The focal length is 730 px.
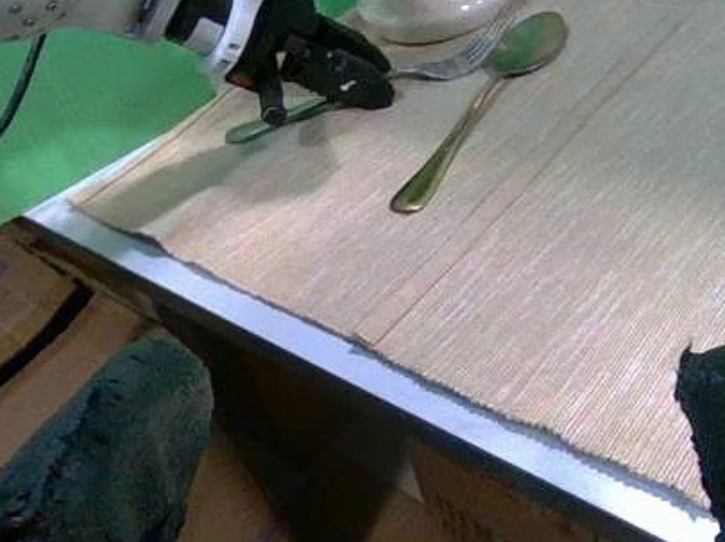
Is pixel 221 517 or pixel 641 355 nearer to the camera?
pixel 641 355

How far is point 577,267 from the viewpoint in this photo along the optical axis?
30.0cm

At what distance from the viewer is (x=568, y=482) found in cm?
23.2

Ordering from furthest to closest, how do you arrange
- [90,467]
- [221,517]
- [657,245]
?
1. [221,517]
2. [657,245]
3. [90,467]

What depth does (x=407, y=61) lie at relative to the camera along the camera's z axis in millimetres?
482

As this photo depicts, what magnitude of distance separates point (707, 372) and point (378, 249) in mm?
258

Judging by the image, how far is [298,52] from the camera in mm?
407

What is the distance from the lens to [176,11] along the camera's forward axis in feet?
1.206

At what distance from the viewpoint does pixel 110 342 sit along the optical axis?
0.620 meters

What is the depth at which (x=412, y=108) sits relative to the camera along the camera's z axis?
437 mm

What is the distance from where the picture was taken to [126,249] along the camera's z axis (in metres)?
0.412

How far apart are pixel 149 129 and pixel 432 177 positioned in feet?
0.733

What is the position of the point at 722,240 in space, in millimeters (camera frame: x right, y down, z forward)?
(146, -12, 288)

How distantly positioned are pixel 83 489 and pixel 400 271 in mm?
265

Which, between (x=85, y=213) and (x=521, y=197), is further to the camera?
(x=85, y=213)

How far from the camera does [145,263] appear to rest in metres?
0.396

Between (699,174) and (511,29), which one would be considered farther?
(511,29)

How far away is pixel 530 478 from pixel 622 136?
0.196 m

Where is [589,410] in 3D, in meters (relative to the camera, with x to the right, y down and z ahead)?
(0.079, 0.049, 0.246)

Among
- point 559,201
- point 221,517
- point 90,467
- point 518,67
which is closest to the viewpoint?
point 90,467

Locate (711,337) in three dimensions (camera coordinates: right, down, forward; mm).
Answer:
(126, 24, 254)

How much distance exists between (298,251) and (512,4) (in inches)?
10.27

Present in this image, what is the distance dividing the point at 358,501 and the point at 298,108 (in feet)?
1.815
